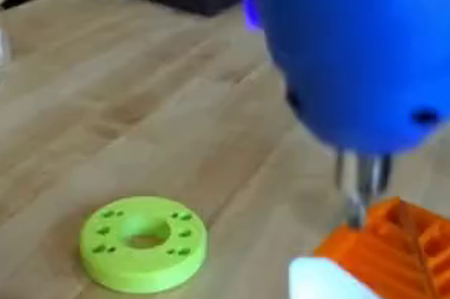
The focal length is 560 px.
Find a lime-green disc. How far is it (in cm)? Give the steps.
Position in the image: (143, 235)
Edge pixels: (80, 244), (206, 244)
Apparent size = 206 - 80 = 126 px
Physical size ≈ 8.7 cm
Depth = focal length * physical size / apparent size = 560 * 8.7 / 126 = 38.7 cm
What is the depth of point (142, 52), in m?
0.706
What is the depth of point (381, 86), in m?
0.091
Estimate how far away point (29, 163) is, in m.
0.493
